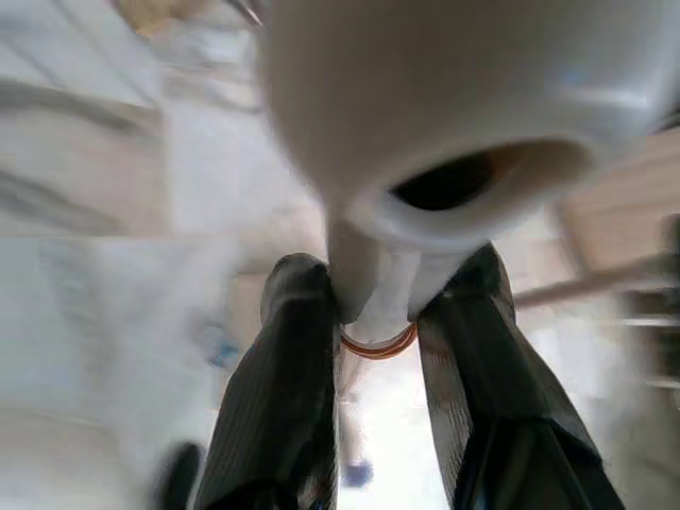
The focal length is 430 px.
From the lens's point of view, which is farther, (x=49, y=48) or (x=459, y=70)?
(x=49, y=48)

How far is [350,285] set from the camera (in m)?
0.078

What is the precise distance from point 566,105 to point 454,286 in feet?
0.109

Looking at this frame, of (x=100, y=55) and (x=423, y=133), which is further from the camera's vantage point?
(x=100, y=55)

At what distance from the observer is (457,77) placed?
0.202 feet

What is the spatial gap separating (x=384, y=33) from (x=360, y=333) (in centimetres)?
5.8

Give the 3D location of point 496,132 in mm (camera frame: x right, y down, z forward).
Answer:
(23, -18, 65)

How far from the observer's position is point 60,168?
727 mm

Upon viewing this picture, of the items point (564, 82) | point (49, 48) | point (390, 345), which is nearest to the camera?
point (564, 82)

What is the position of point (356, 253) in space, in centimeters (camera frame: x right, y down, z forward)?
(0.2, 0.0, 7.1)

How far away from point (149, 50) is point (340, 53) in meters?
0.863

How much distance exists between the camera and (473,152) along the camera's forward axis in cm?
7.1

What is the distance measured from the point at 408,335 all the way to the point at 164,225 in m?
0.747

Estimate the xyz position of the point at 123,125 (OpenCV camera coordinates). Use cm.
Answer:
(-38.4, -22.3, 75.5)

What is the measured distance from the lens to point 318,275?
0.256ft

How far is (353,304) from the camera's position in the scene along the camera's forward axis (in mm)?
83

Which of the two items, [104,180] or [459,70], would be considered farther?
[104,180]

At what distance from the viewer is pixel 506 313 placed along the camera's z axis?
7.2 centimetres

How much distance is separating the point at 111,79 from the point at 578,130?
0.866 m

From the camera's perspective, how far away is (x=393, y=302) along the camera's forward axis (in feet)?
0.260

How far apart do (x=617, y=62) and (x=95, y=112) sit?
0.856 m

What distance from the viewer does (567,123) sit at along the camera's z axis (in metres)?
0.064

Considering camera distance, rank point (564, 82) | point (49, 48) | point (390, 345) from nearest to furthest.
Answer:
1. point (564, 82)
2. point (390, 345)
3. point (49, 48)
